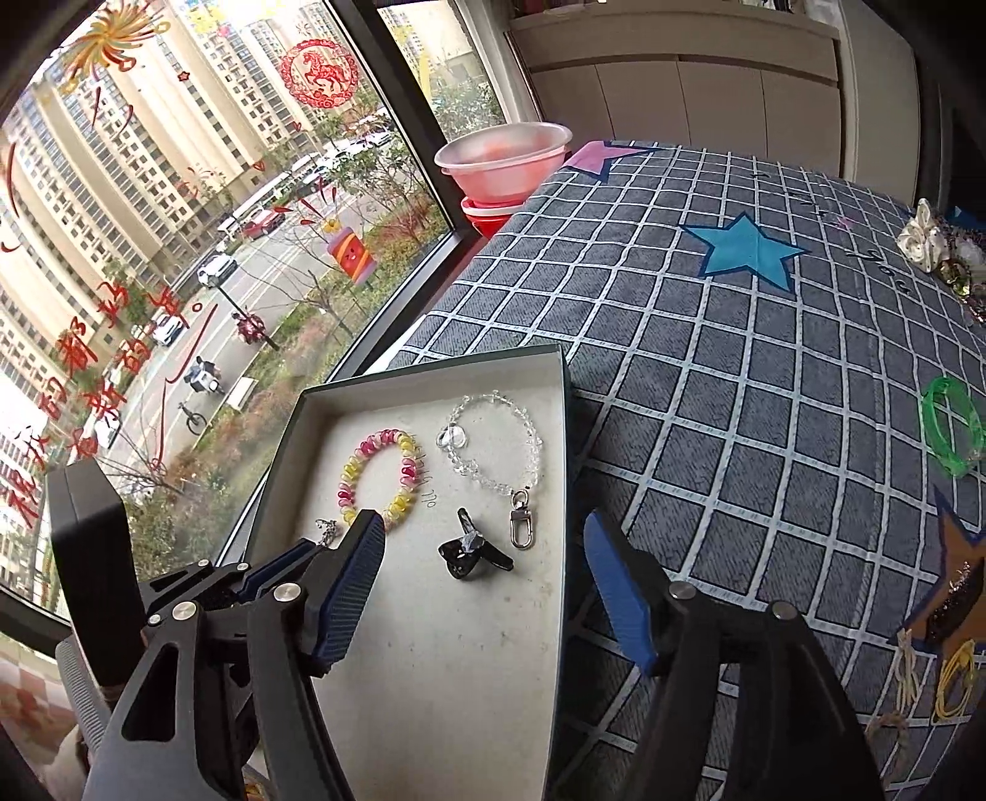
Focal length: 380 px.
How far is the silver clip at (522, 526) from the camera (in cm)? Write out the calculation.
Real span ≈ 3.3 cm
Endpoints: (522, 489), (522, 549)
Apparent span = 549 - 489 = 60 px
Distance from the camera = focal length · real span / apparent span = 380 · 3.3 / 60 = 20.9 cm
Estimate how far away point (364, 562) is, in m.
0.097
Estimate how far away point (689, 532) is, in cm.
16.4
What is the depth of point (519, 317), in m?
0.291
